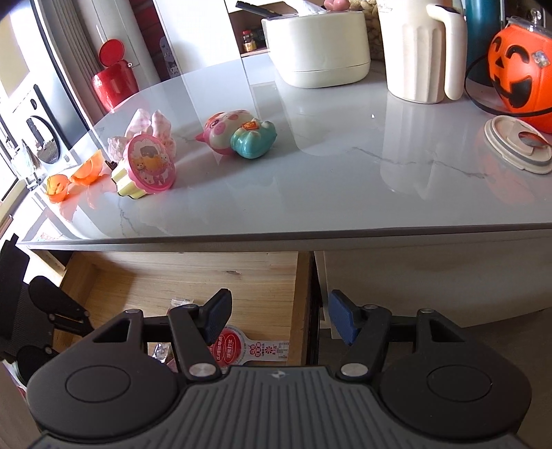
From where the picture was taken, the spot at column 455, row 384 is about 4.4 cm away.
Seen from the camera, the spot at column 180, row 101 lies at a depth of 34.6 cm.
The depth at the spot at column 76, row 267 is 35.8 cm.
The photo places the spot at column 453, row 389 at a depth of 4.2 cm.
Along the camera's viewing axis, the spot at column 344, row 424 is 4.0 cm out.
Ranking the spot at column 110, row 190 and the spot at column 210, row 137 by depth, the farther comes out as the spot at column 110, row 190.
